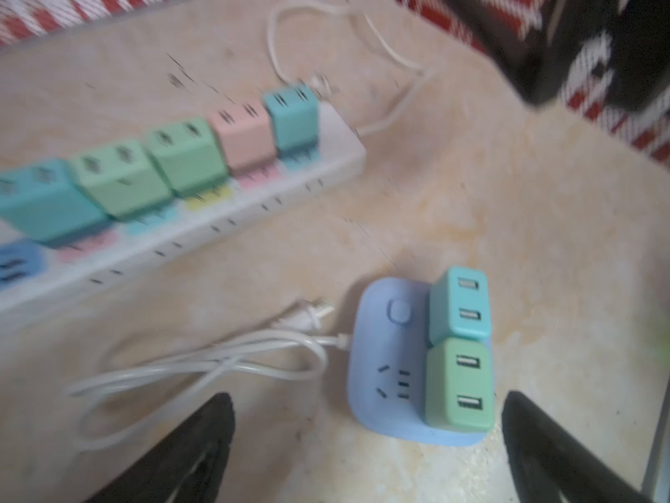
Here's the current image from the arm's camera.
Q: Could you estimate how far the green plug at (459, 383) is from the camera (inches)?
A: Approx. 5.4 inches.
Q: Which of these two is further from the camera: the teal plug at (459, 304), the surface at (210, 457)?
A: The teal plug at (459, 304).
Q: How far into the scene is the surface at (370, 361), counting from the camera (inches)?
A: Approx. 7.3 inches.
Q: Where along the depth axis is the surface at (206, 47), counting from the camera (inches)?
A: Approx. 15.1 inches.
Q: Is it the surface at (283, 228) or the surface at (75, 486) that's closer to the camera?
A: The surface at (75, 486).
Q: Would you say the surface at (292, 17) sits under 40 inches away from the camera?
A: Yes.
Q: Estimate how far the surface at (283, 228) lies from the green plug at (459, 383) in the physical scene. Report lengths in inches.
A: Approx. 7.3 inches.
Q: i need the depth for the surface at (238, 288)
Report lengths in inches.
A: Approx. 9.4 inches.
